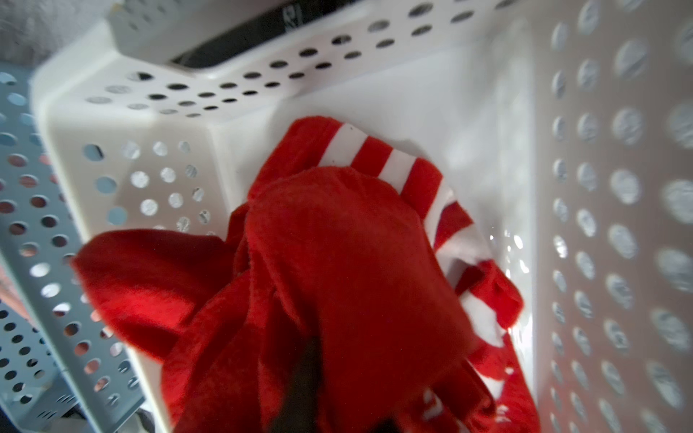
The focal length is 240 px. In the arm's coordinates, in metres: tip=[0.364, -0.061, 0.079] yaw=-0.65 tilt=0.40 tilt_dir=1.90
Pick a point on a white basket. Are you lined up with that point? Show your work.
White basket: at (480, 93)
Where the gripper would land: (372, 271)
Offset right in the picture ≈ 0.049 m
Offset up in the picture ≈ 0.095 m
Picture right, in the arm's axes = (cos(yaw), sin(yaw)) = (cos(-0.65), sin(-0.65)) = (0.796, -0.605)
Picture up, in the arm's axes = (-sin(yaw), cos(yaw)) = (0.605, 0.796)
Move = offset right × picture right + offset up × picture up = 0.049 × (0.796, -0.605) + 0.095 × (0.605, 0.796) = (0.096, 0.046) m
Goal = tip + move = (0.364, -0.061) + (0.096, 0.046) = (0.460, -0.015) m
Distance to move = √(0.096² + 0.046²) = 0.106 m
Lined up (within 0.02 m)? 0.106 ≥ 0.02, so no
